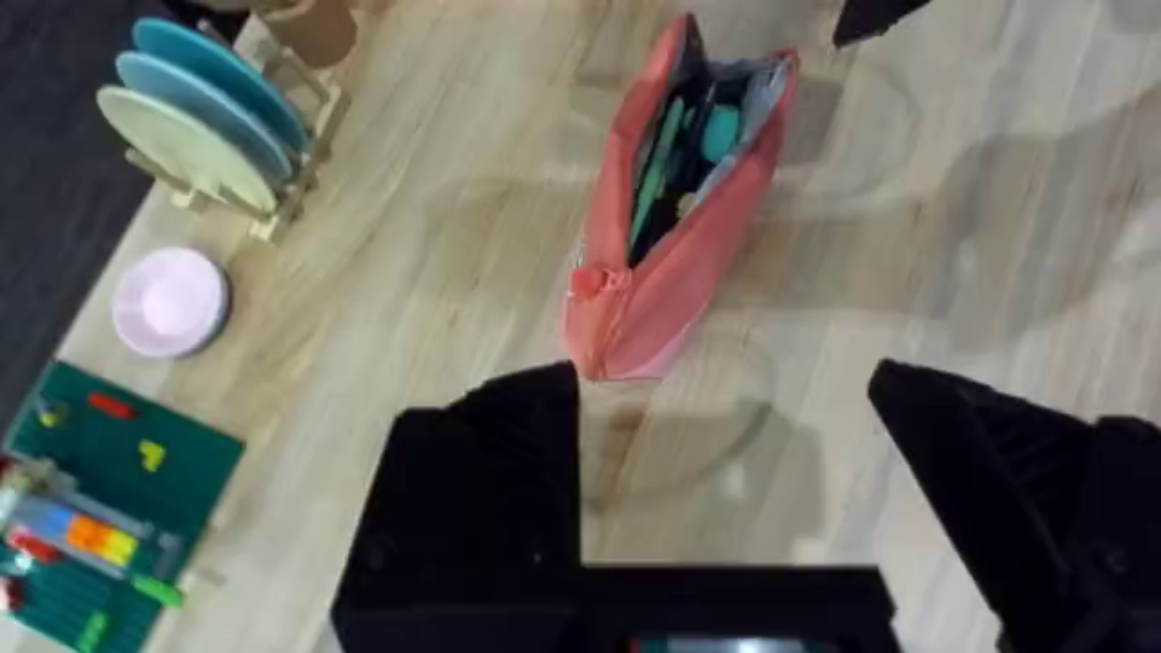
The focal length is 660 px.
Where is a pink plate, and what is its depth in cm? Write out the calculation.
Position in the image: (171, 298)
Edges: (113, 302), (227, 302)
Apparent size = 227 - 113 = 114 px
Real size ≈ 8.4 cm
Distance = focal length · real size / apparent size = 660 · 8.4 / 114 = 48.6 cm
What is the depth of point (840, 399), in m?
0.429
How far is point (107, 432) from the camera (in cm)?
45.3
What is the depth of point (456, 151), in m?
0.485
